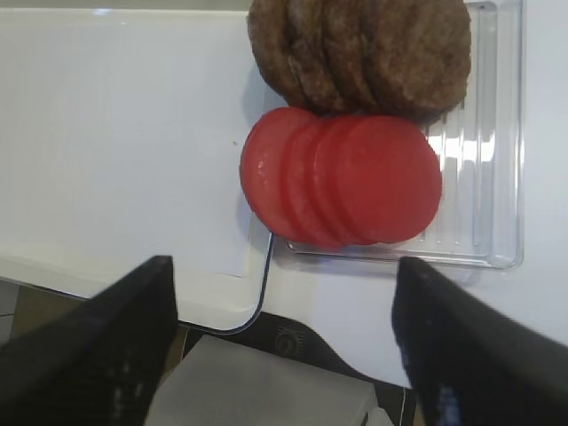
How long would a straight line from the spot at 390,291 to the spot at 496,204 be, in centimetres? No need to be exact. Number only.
9
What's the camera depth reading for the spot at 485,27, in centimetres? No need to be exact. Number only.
30
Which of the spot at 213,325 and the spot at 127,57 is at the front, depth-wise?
spot at 213,325
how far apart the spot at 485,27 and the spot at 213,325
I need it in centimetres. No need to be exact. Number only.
28
